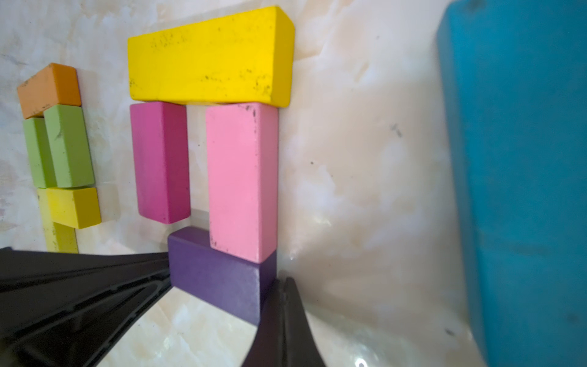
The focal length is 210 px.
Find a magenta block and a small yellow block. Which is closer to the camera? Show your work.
Magenta block: at (157, 119), depth ~ 10.5 cm
Small yellow block: at (74, 207), depth ~ 16.5 cm
Compare the depths: 10.5 < 16.5
Answer: magenta block
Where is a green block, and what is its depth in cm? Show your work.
Location: (64, 117)
Edge pixels: (50, 148), (87, 142)
Apparent size = sqrt((87 - 50)**2 + (148 - 142)**2) = 37 px
True size ~ 3.0 cm
Depth = focal length * true size / apparent size = 210 * 3.0 / 37 = 17.0 cm
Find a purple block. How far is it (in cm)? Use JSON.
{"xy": [231, 282], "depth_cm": 8.9}
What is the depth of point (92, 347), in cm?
9.9
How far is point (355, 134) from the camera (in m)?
0.078
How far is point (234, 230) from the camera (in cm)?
8.7
